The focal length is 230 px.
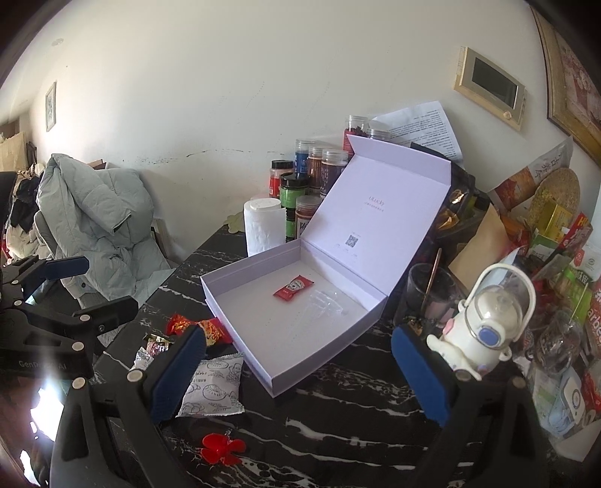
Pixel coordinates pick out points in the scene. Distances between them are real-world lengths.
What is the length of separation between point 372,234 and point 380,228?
0.019m

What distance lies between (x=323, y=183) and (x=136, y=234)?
2.523ft

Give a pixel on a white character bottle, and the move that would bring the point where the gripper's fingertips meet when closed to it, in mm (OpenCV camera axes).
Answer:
(484, 323), offset (204, 33, 56)

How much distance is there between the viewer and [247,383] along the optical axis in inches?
11.07

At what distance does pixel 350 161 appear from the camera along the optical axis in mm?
465

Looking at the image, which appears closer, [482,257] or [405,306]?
[405,306]

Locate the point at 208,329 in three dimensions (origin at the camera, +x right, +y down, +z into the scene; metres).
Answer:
(-0.137, 0.105, 0.323)

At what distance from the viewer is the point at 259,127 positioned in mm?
584

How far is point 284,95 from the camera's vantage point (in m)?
0.516

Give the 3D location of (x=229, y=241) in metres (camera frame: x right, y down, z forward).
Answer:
(-0.176, -0.047, 0.575)

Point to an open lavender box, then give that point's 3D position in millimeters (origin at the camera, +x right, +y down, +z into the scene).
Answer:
[240,273], at (-107, 26, 424)

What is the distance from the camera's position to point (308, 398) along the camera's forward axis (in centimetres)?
26.6

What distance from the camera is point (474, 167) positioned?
0.457 metres

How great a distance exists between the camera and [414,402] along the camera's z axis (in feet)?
0.819

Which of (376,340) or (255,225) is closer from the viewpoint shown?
(376,340)

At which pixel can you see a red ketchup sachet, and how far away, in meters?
(292, 288), 0.425 meters

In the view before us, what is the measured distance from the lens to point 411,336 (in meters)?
0.092

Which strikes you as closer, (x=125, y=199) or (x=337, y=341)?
(x=337, y=341)

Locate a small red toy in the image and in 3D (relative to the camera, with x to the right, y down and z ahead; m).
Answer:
(222,448), at (-0.083, 0.206, 0.178)

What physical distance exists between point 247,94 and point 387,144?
1.457 feet

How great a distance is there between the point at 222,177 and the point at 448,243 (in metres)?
0.673
